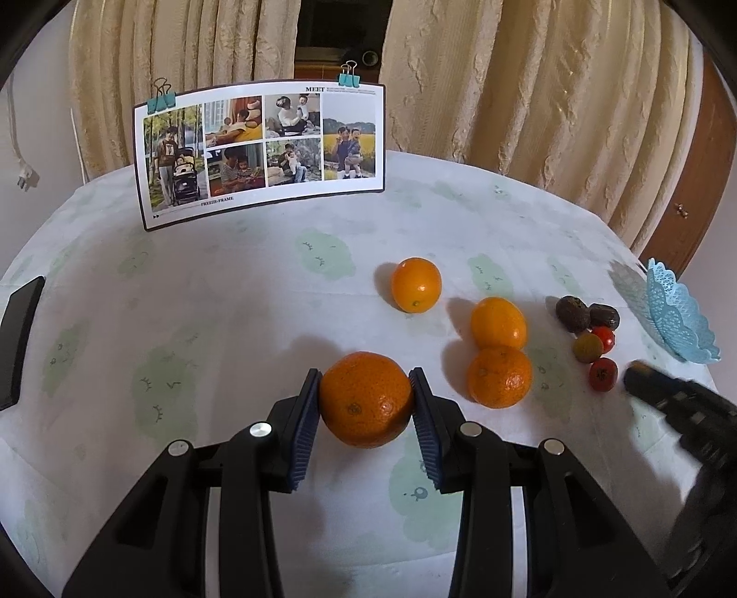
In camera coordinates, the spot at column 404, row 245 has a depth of 10.3 inches.
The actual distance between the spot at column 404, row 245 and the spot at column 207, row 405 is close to 8.3 inches.
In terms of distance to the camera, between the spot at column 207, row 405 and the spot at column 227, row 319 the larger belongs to the spot at column 227, row 319.
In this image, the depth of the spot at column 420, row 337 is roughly 7.4 inches.
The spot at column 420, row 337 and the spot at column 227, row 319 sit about 5.2 inches from each other.
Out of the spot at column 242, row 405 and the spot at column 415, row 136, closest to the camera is the spot at column 242, row 405.
